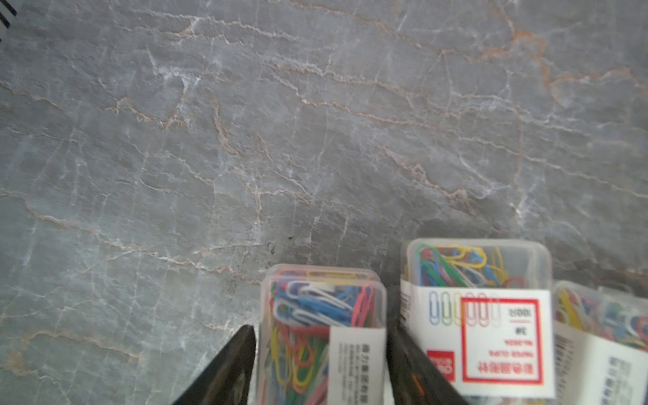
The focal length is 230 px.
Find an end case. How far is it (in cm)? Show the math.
Pixel: (316, 301)
Edge pixels: (259, 334), (386, 335)
Apparent span = √((386 - 259)² + (335 - 334)²) = 127 px
Real span ≈ 4.7 cm
Distance from the camera = focal length · real span / apparent span = 230 · 4.7 / 127 = 8.5 cm
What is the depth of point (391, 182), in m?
0.114
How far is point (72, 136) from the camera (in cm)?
12.5
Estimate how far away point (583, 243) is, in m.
0.107
